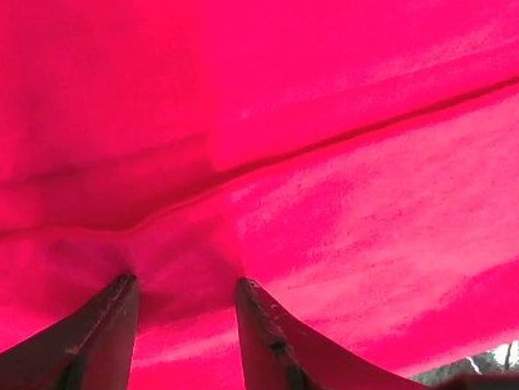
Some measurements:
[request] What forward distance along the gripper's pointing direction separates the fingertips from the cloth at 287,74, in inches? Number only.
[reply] 1.3
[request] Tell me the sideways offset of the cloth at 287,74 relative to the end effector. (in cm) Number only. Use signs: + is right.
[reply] 2.8
